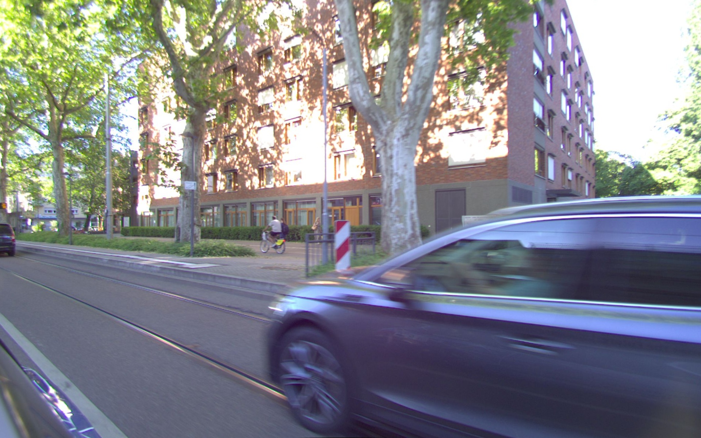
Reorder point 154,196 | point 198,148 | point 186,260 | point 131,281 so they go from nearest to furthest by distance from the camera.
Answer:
point 131,281, point 186,260, point 198,148, point 154,196

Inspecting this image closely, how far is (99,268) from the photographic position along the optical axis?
41.3ft

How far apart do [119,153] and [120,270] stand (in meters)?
53.9

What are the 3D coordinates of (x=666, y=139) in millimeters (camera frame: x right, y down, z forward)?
(52384, -12457, 59331)

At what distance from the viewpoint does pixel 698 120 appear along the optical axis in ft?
168

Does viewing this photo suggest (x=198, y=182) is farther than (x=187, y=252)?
Yes

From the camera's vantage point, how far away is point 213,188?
34539 mm

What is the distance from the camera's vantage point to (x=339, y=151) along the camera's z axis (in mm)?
24566

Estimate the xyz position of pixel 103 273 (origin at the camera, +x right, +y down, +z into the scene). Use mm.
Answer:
(-7992, 1797, 12037)

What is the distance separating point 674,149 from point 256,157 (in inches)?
2740

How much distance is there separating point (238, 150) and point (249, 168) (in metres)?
2.29

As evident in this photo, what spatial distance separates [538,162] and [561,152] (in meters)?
7.97

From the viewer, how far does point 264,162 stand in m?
29.6

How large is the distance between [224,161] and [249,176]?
4015 mm

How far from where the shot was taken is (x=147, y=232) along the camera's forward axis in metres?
39.0

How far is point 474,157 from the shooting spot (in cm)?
1876

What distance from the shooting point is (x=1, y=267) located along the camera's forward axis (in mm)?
14925

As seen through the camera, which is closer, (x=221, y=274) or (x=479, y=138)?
(x=221, y=274)

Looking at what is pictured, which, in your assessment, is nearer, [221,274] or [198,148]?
[221,274]

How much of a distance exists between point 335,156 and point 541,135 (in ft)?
45.0

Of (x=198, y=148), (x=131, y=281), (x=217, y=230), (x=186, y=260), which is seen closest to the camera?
(x=131, y=281)

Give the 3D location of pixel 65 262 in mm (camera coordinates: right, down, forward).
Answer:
(-11737, 1840, 15298)

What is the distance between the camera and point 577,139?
38.2 metres
